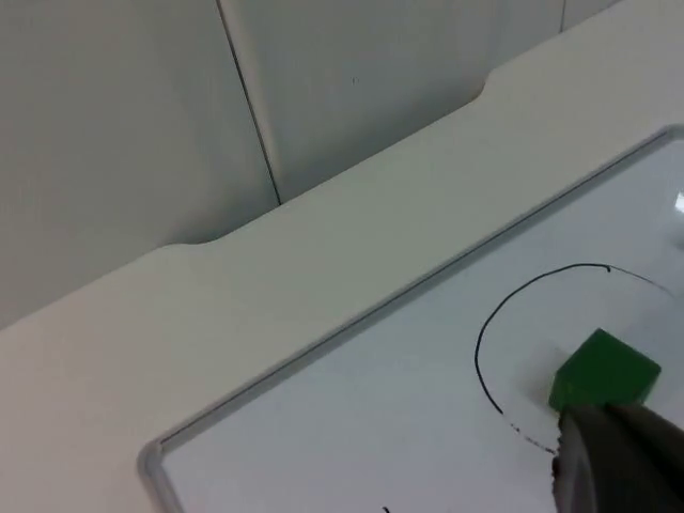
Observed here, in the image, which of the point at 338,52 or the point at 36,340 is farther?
the point at 338,52

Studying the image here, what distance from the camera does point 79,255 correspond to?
0.62 m

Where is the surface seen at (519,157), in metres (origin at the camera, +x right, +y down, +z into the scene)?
(0.177, -0.112, 0.670)

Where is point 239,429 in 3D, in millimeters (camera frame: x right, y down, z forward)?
(-83, 126, 513)

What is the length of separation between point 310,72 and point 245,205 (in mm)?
158

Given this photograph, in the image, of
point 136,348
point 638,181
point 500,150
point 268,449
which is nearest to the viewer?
point 268,449

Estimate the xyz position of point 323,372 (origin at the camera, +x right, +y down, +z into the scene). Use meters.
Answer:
(-0.019, 0.085, 0.535)

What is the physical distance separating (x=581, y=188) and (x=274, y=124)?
0.999 feet

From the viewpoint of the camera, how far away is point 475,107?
0.73 meters

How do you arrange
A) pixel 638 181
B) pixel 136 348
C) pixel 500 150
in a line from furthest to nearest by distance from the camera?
pixel 500 150 → pixel 638 181 → pixel 136 348

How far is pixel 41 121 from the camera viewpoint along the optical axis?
515mm

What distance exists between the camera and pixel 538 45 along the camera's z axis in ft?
2.62

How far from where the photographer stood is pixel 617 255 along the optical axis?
1.870ft

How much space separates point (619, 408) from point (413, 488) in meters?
0.37

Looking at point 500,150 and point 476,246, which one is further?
point 500,150

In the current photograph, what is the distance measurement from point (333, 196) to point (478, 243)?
15.8 centimetres

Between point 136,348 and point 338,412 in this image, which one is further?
point 136,348

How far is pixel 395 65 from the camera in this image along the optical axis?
2.283 feet

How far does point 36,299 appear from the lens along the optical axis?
2.042 feet

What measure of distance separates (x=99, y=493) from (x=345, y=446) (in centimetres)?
18.7

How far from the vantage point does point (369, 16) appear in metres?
0.63

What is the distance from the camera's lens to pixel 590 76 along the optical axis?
0.74 m

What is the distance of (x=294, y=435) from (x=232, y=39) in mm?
335
